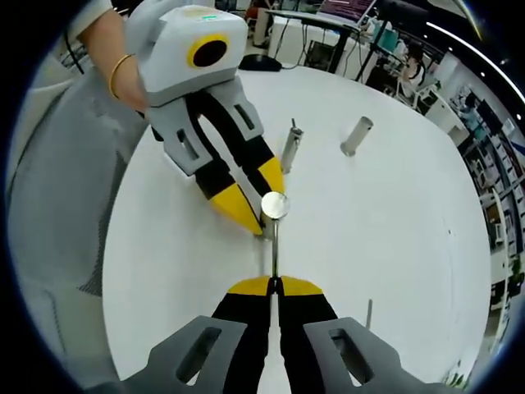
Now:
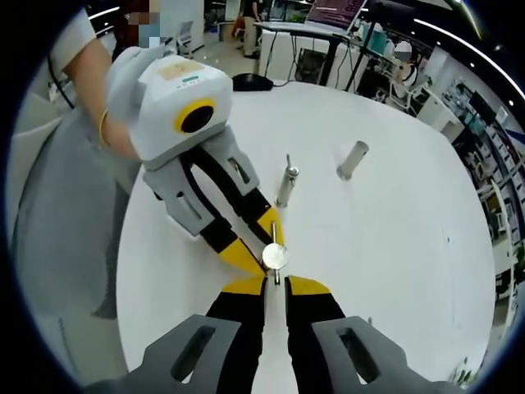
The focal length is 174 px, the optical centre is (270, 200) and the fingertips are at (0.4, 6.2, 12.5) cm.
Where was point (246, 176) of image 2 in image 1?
[251, 123]
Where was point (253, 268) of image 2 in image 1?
[250, 222]
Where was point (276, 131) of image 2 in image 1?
[282, 105]
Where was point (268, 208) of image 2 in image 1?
[271, 158]
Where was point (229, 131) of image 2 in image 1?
[238, 80]
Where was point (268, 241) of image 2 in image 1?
[268, 191]
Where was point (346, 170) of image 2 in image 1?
[350, 146]
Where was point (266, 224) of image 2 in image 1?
[266, 174]
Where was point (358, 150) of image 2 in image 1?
[362, 126]
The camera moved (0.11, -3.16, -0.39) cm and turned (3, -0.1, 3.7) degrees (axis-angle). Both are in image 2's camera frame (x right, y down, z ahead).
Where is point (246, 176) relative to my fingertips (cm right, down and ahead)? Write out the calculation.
Same point in image 1: (251, 123)
Lens distortion: too large to triangulate
Depth ≈ 14.7 cm
Right of the camera = (x - centre x) × depth / focal length = (246 - 270) × 14.7 / 174 = -2.0 cm
Down from the camera = (y - centre y) × depth / focal length = (176 - 200) × 14.7 / 174 = -2.0 cm
From the fingertips = (right, down, depth) - fingertips = (-2.0, -2.0, 14.7) - (0.4, 6.2, 12.5) = (-2.4, -8.2, 2.2) cm
Would the fingertips close on that exact spot? no
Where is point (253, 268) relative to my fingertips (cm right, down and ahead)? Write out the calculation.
Same point in image 1: (250, 222)
Lens distortion: too large to triangulate
Depth ≈ 13.4 cm
Right of the camera ≈ -1.5 cm
Down from the camera ≈ 5.5 cm
From the fingertips = (right, down, depth) - fingertips = (-1.5, 5.5, 13.4) - (0.4, 6.2, 12.5) = (-1.9, -0.7, 0.9) cm
Would the fingertips close on that exact spot? maybe
